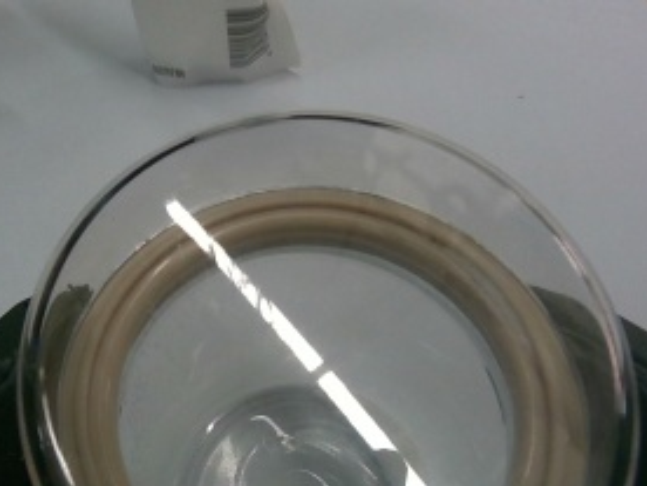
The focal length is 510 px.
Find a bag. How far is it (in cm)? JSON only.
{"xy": [214, 36], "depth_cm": 24.8}
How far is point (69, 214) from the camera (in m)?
0.228
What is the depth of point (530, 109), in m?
0.251
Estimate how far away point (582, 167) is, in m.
0.227
